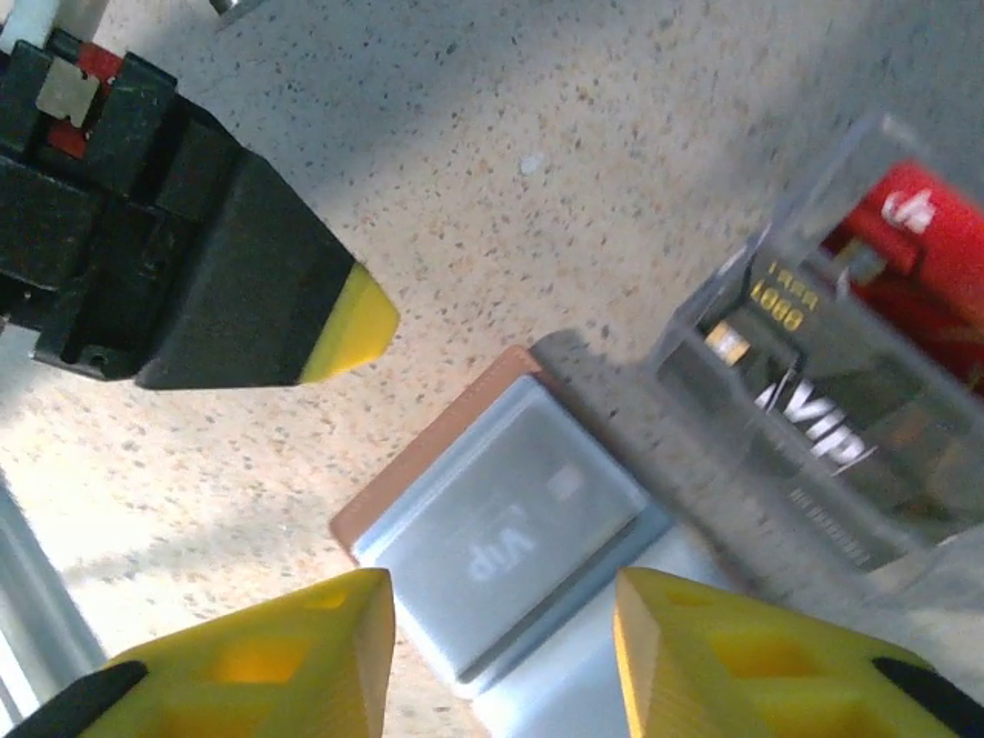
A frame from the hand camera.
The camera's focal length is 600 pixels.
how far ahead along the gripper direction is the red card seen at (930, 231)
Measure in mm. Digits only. 75
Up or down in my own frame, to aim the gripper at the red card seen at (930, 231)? up
